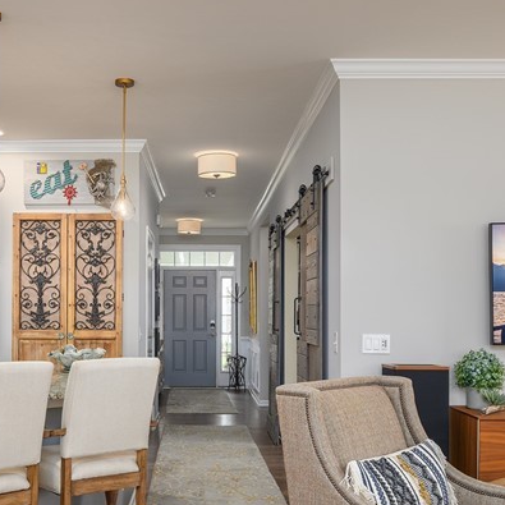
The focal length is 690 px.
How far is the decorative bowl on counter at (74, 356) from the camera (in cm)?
409.4
